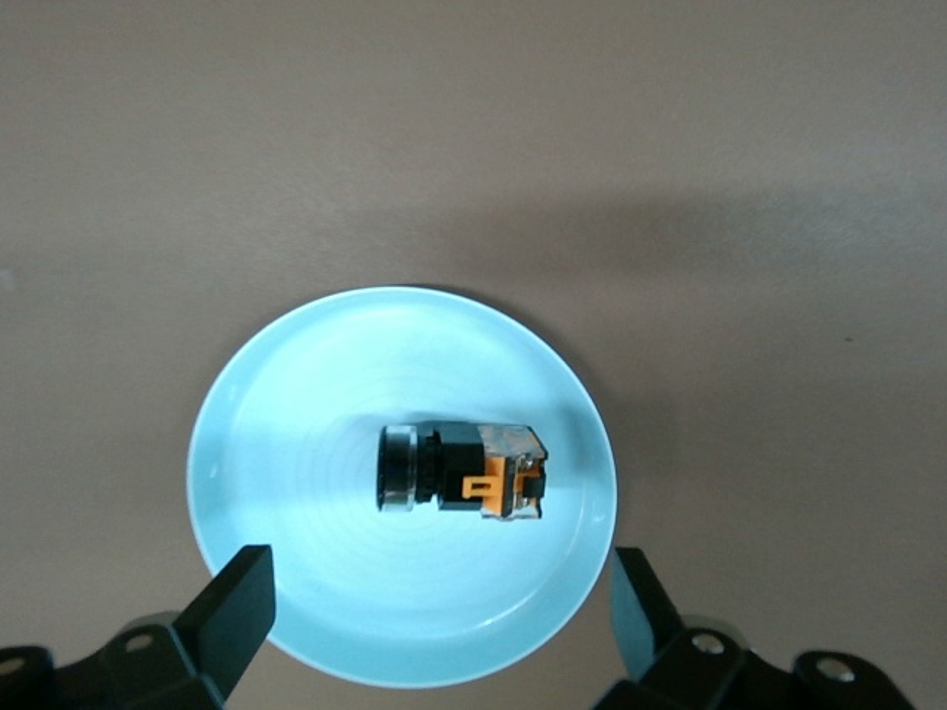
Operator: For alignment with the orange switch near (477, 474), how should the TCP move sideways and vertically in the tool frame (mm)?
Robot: Right 10 millimeters, up 14 millimeters
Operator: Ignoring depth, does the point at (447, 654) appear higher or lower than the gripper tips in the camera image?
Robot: Lower
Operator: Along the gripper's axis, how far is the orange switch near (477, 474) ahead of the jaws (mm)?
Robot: 58 millimeters
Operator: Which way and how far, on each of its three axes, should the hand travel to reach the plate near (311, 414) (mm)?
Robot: Left 63 millimeters, up 31 millimeters, forward 91 millimeters
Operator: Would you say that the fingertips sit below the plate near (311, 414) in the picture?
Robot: Yes
